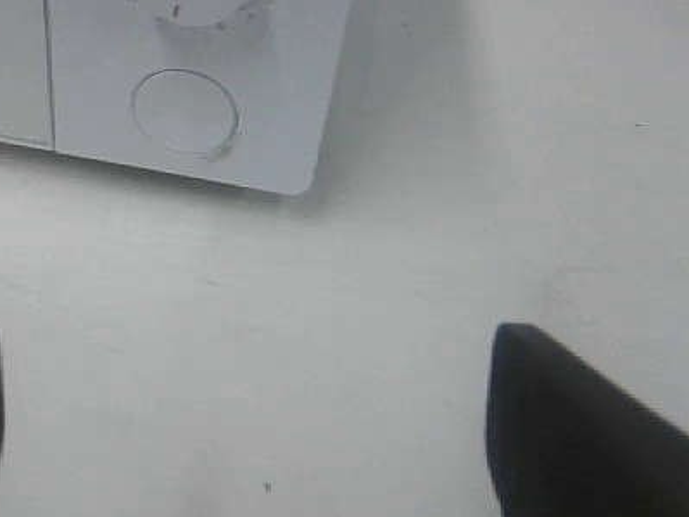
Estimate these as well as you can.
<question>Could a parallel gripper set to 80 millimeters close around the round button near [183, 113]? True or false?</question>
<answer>True</answer>
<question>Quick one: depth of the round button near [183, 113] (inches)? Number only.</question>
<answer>11.3</answer>
